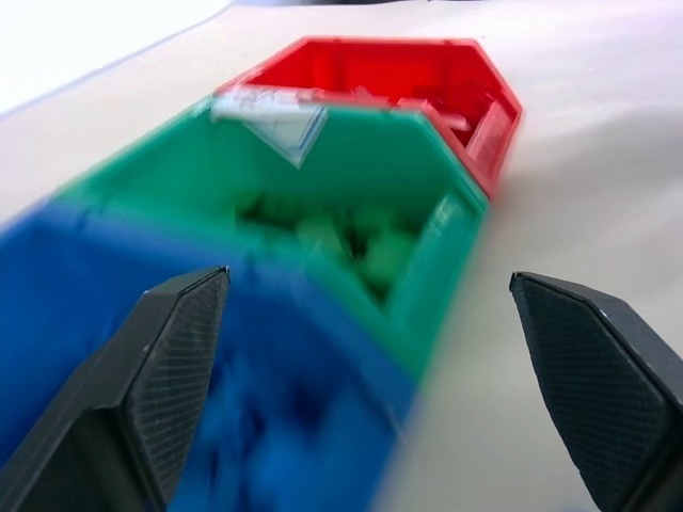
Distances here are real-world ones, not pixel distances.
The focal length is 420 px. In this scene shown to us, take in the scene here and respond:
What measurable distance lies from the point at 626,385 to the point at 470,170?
0.576 ft

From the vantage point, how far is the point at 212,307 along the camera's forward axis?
9.0 cm

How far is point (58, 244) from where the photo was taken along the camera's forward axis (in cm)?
17.2

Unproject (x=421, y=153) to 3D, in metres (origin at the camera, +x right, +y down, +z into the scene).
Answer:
(0.042, -0.055, 0.219)

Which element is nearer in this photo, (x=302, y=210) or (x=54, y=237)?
(x=54, y=237)

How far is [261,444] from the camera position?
5.74 inches

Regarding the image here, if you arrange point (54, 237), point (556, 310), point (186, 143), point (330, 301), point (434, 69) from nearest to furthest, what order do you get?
point (556, 310)
point (330, 301)
point (54, 237)
point (186, 143)
point (434, 69)

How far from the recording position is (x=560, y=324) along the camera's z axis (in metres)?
0.081

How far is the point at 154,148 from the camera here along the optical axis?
22.2 cm

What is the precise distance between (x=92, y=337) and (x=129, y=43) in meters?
0.577

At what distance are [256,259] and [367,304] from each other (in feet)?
0.126

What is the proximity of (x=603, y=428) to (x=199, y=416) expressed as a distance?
0.233 feet

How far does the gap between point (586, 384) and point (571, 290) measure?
0.018m

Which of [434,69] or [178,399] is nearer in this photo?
[178,399]

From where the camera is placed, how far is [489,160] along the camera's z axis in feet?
0.809

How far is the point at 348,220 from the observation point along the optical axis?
0.246 metres

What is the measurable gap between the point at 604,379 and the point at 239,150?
230 millimetres

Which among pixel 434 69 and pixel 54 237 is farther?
pixel 434 69

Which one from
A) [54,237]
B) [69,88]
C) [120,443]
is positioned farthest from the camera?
[69,88]

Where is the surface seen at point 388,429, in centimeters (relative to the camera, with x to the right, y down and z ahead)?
(1.5, 5.5, 13.3)

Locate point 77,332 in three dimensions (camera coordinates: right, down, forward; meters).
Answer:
(-0.117, 0.033, 0.185)

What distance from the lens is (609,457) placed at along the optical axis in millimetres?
67

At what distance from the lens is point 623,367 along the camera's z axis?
64 mm
